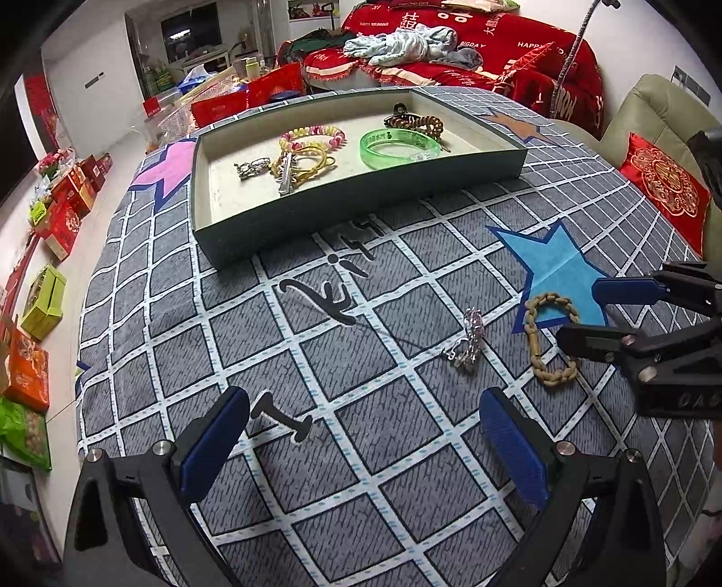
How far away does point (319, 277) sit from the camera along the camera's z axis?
16.1 centimetres

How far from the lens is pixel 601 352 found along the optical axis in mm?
102

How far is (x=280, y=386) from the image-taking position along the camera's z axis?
12.8cm

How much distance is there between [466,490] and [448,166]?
0.208 m

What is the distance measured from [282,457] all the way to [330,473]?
0.023 meters

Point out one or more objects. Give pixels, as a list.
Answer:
- pale floor (96, 233)

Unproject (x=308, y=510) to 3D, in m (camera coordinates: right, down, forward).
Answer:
(-0.024, 0.088, 0.097)

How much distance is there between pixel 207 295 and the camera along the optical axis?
155 mm

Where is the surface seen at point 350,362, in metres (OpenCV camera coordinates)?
(-0.007, 0.026, 0.135)

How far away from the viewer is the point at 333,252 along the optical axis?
0.171 m

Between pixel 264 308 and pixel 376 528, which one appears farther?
pixel 264 308

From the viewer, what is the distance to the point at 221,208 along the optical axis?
204 millimetres

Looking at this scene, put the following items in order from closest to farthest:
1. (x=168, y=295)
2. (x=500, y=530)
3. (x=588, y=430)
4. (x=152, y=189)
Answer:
(x=500, y=530)
(x=588, y=430)
(x=168, y=295)
(x=152, y=189)

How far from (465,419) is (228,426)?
0.338 ft

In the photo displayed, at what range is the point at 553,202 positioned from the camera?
0.702 feet

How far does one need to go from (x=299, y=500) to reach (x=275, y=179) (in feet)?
0.779

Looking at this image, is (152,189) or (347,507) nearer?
(347,507)

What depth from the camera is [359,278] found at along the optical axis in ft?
0.528
